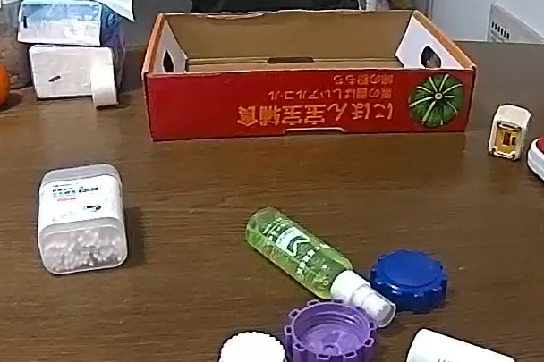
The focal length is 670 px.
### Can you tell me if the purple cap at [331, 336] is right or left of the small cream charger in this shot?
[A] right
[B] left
[B] left

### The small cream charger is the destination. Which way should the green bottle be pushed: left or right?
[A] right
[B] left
[A] right

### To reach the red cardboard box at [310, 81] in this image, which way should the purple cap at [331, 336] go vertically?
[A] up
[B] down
[A] up

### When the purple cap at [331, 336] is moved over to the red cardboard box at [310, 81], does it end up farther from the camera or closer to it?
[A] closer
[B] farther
[B] farther

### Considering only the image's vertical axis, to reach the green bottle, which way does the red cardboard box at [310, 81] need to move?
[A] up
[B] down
[B] down

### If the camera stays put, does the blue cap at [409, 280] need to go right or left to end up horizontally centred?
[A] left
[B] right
[A] left

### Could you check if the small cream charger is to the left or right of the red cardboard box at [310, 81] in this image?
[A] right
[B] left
[A] right

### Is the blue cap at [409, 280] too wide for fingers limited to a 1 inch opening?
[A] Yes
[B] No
[A] Yes

